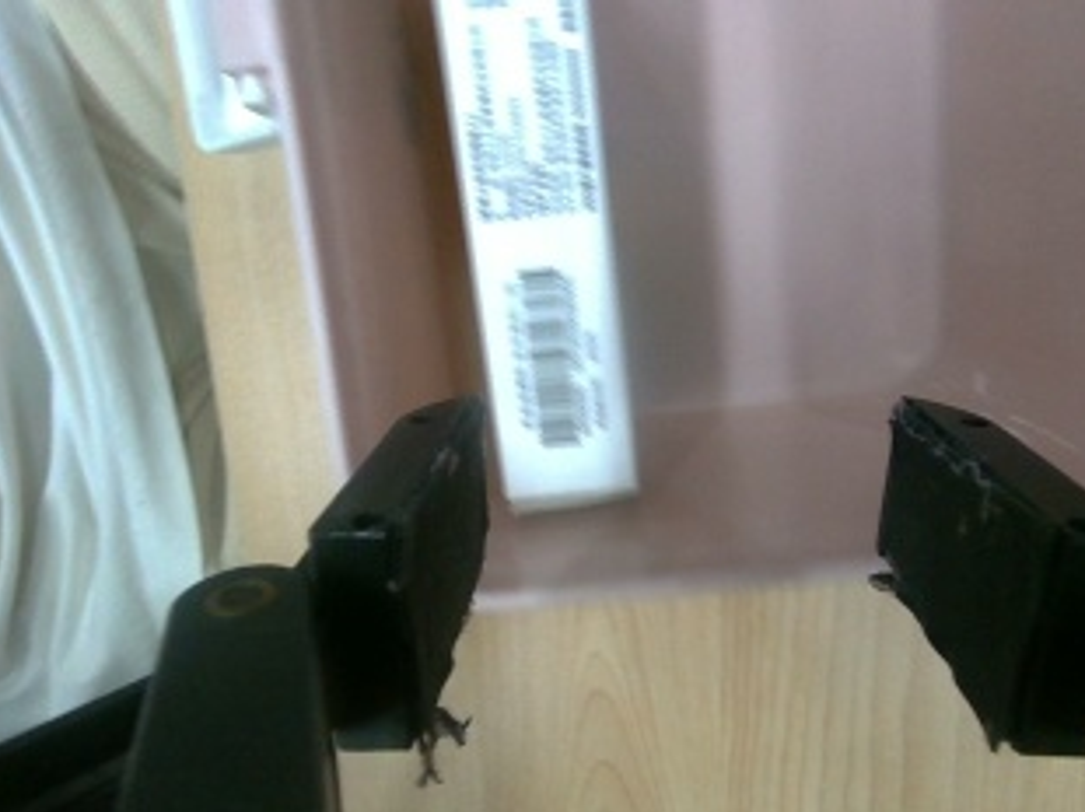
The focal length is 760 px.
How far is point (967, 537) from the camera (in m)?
0.084
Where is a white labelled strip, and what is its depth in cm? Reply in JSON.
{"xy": [547, 246], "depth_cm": 15.2}
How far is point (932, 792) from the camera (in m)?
0.280
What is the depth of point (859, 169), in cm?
23.1
